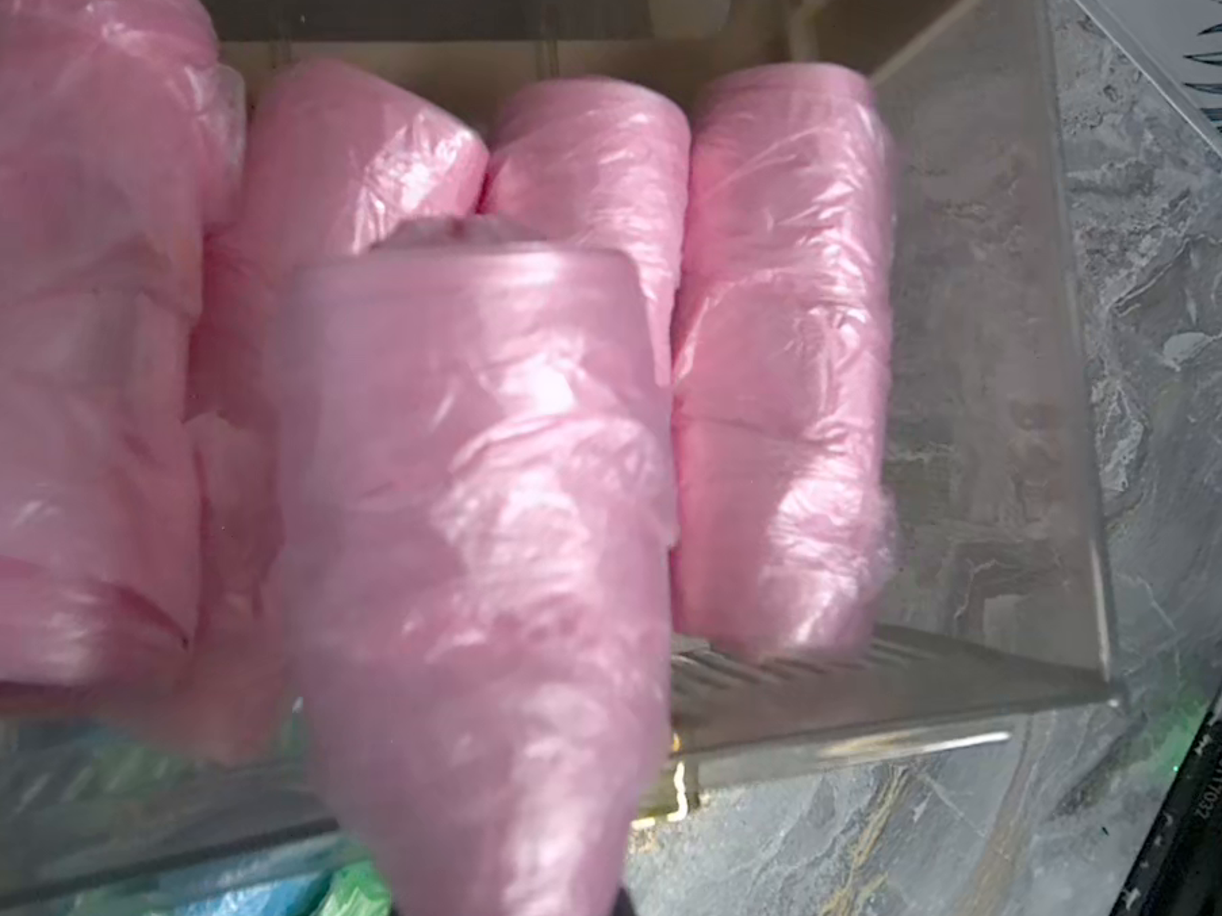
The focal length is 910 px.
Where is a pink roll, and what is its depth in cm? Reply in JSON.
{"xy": [789, 213], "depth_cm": 17.3}
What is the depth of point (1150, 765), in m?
0.393
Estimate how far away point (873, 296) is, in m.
0.172
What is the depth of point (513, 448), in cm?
7.6
